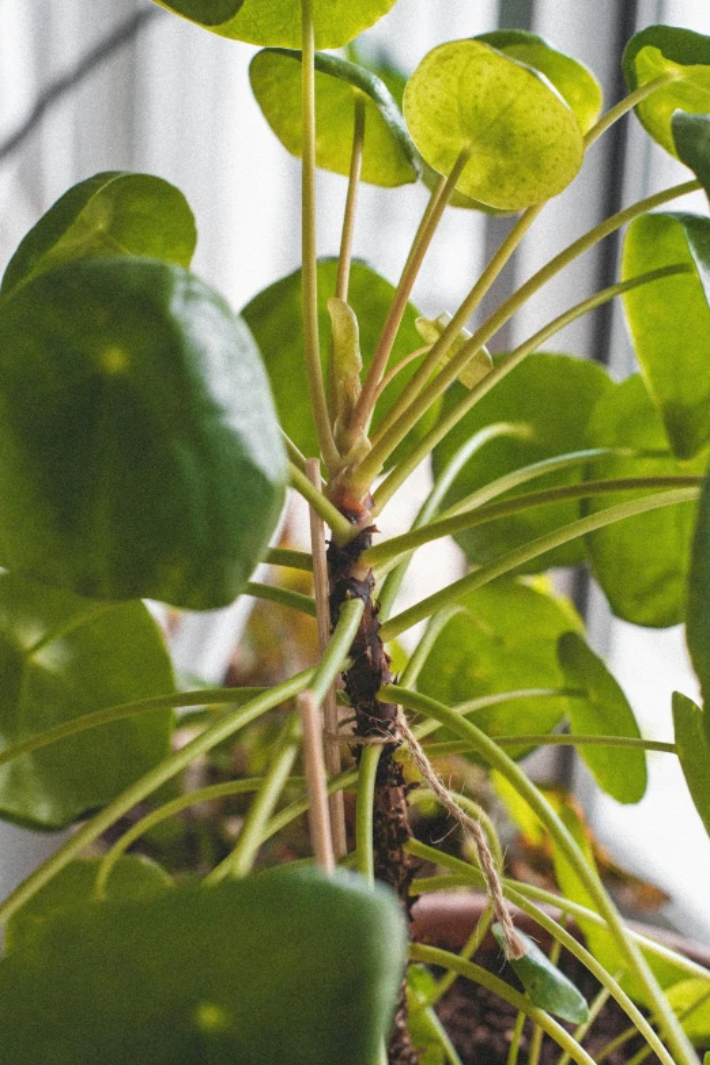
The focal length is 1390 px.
the yellow-green leaf seen at x=493, y=125 est. width (m)	0.044
the round green leaf seen at x=645, y=537 distance to camera (m)	0.435
the brown twine seen at x=476, y=835 distance from viewpoint (m)	0.314
measured depth of the yellow-green leaf seen at x=493, y=125 (m)	0.323
the brown twine seen at x=476, y=835 physical width (m)	0.003
length of the round green leaf seen at x=645, y=537 (m)	0.077
line length the yellow-green leaf seen at x=493, y=125 to the brown twine seen at x=476, y=835 (m)	0.163
